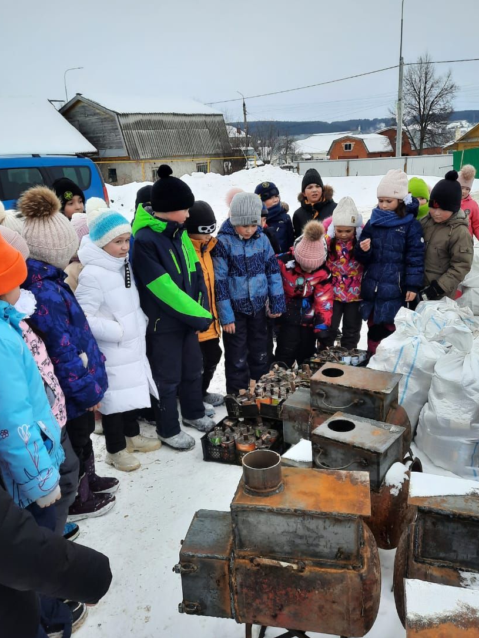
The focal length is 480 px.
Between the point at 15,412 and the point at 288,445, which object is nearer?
the point at 15,412

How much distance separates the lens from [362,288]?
4.55 metres

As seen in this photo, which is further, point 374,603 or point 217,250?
point 217,250

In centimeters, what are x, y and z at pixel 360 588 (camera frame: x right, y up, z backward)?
(42, -94, -167)

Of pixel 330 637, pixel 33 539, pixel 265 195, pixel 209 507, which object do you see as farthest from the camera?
pixel 265 195

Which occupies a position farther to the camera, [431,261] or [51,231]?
[431,261]

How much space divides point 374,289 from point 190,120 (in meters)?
27.2

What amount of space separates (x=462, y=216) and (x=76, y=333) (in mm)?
3594

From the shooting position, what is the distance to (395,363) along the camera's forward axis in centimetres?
352

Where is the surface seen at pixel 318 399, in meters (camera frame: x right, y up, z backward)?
(0.46, -0.47, -2.80)

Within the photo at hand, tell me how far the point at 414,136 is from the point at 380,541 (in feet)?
156

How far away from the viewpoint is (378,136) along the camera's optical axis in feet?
167

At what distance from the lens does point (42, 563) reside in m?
1.27

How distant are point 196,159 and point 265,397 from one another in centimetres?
2700

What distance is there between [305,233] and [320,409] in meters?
1.94

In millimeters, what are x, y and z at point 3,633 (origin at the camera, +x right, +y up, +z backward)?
(-640, -853, -1271)

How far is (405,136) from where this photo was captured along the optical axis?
4568 cm

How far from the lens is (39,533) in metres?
1.28

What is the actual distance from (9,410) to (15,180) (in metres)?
9.20

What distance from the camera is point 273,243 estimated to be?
483cm

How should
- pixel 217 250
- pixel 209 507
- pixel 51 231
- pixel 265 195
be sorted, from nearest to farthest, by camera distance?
pixel 51 231 → pixel 209 507 → pixel 217 250 → pixel 265 195

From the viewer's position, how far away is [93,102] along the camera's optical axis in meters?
26.0

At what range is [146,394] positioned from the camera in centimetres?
340
